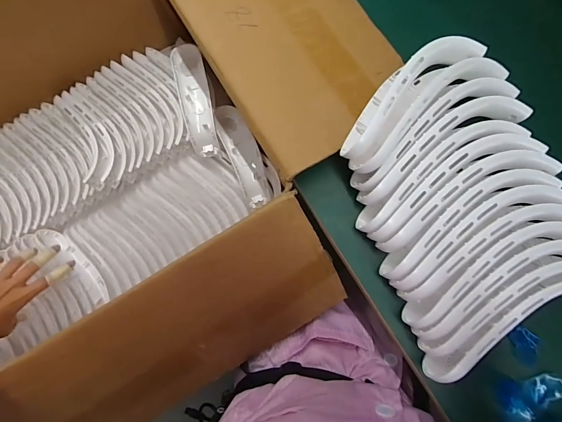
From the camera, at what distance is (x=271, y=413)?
0.309m

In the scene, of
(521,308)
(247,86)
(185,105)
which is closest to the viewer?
(521,308)

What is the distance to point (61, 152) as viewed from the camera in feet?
1.926

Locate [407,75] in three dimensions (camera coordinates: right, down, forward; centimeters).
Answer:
(12.9, -13.7, 33.3)

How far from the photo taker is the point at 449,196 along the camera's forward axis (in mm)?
331

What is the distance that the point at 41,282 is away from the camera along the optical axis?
0.497 m

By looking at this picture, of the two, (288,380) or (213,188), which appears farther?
(213,188)

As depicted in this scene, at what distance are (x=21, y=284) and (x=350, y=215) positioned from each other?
18.64 inches

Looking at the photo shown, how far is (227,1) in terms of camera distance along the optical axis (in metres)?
0.400

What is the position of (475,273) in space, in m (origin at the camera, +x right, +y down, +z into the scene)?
(0.191, 0.061, 0.318)

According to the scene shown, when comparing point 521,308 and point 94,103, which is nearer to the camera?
point 521,308

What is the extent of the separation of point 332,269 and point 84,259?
440 mm

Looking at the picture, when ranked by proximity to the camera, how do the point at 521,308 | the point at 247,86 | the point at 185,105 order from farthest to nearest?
the point at 185,105 > the point at 247,86 > the point at 521,308

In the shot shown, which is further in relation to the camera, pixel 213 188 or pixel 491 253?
pixel 213 188

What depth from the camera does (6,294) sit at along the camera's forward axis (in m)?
0.468

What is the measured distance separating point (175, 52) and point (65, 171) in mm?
282

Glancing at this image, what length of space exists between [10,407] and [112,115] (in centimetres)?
43.4

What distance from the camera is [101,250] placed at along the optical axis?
1.955ft

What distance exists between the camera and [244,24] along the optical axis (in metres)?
0.393

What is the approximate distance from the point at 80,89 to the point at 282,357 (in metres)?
0.566

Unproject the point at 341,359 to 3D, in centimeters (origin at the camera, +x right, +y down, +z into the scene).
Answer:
(8.4, 20.7, 45.6)

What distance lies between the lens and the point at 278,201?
0.359 metres

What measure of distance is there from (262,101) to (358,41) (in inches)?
5.59
